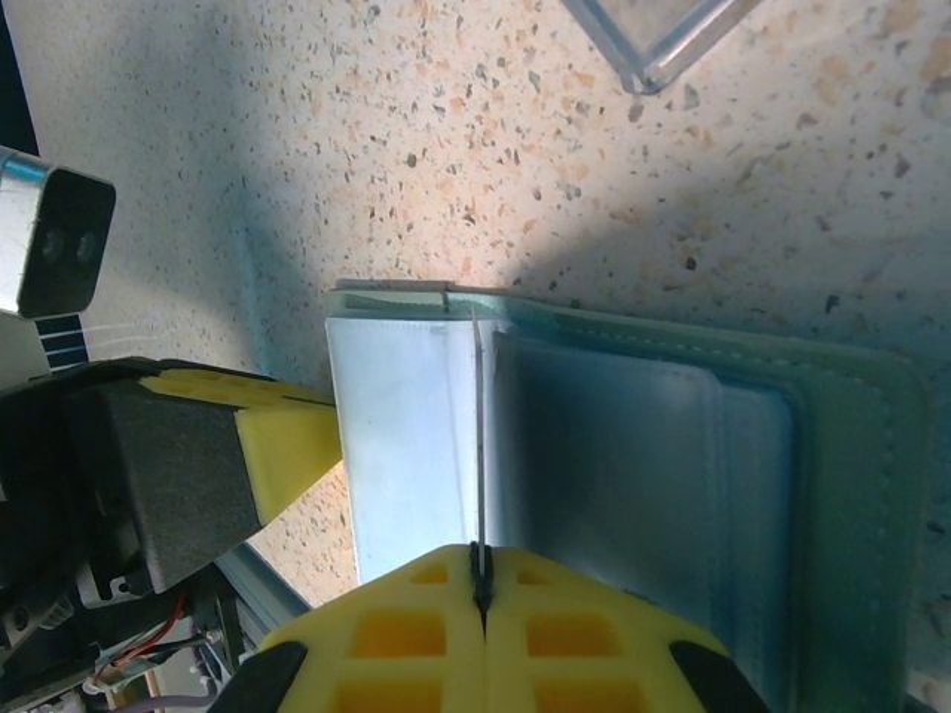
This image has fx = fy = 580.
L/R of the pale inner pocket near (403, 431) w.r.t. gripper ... left
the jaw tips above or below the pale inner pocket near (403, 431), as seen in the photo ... below
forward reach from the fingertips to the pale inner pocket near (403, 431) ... 6.2 centimeters
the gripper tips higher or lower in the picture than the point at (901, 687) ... higher
